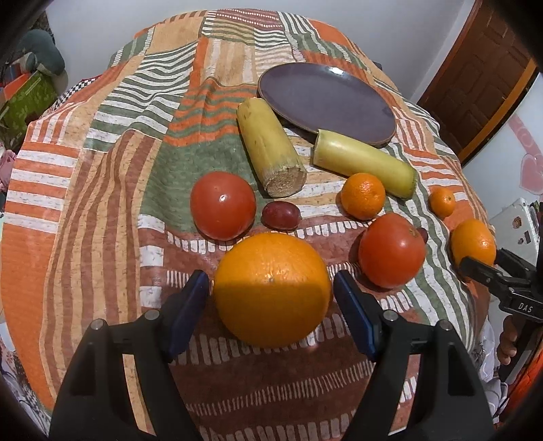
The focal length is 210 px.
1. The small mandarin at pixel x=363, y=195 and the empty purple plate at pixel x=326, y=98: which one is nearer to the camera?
the small mandarin
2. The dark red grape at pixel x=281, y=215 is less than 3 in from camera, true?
no
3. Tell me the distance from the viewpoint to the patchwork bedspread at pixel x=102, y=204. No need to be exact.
5 in
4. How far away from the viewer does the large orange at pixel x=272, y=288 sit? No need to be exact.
4 in
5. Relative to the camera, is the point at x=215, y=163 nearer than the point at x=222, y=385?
no
